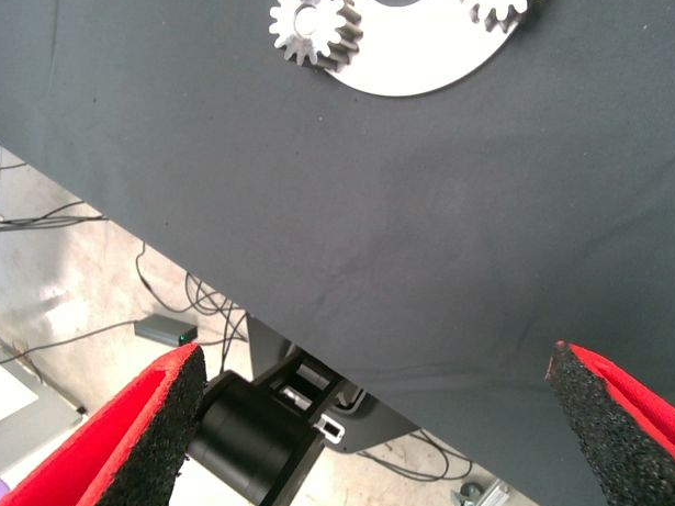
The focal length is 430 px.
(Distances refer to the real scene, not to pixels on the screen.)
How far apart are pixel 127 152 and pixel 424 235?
228mm

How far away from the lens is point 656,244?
0.204 meters

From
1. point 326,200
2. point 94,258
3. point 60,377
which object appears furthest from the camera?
point 60,377

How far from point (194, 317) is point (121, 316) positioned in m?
0.378

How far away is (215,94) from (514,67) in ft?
0.591

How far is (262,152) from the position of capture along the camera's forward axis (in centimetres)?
27.3

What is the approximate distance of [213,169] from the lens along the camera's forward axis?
0.290m

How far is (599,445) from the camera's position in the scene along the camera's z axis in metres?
0.081

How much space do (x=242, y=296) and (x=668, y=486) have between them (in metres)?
0.273

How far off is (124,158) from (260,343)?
2.495 ft

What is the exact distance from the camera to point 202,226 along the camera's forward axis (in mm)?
306

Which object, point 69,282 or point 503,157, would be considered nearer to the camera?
point 503,157

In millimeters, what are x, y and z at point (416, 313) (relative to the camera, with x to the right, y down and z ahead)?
(49, 37, 262)

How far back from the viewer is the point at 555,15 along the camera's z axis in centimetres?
19.5

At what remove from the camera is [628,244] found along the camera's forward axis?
0.685ft

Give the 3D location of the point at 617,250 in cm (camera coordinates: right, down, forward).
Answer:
(14.2, -0.1, 21.1)

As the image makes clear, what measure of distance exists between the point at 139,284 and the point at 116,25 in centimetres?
143.6

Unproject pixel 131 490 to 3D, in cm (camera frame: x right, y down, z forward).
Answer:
(-3.3, 3.8, 6.6)

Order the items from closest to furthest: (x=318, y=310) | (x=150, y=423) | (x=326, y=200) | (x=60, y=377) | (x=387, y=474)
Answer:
1. (x=150, y=423)
2. (x=326, y=200)
3. (x=318, y=310)
4. (x=387, y=474)
5. (x=60, y=377)

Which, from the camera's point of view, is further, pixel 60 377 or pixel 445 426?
pixel 60 377

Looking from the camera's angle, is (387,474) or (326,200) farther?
(387,474)

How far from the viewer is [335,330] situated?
28.7 cm

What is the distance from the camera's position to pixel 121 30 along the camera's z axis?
0.294m
